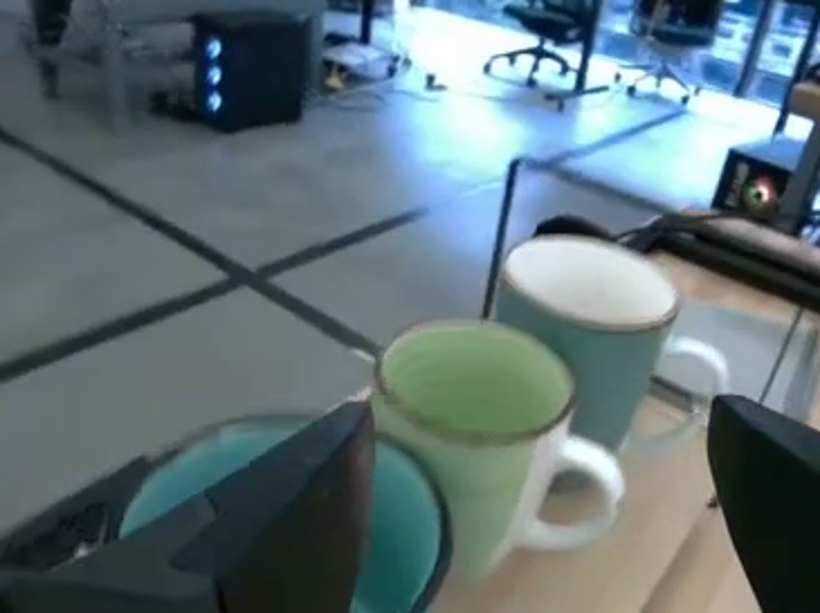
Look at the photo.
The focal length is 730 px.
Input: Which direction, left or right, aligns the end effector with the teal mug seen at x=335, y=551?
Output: Left
